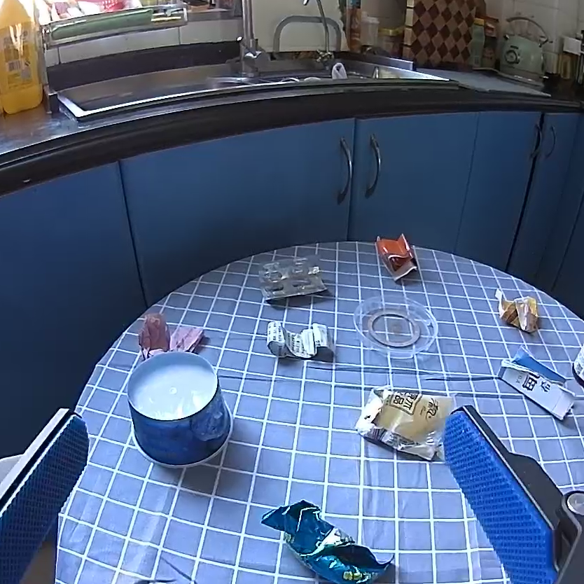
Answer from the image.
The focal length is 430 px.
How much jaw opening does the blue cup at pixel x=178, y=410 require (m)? About 0.069 metres
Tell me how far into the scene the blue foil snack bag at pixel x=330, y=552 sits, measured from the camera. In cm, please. About 23.0 centimetres
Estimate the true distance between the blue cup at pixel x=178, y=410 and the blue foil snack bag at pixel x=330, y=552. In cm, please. About 14.1 centimetres
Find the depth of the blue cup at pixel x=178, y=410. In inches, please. About 11.5 inches
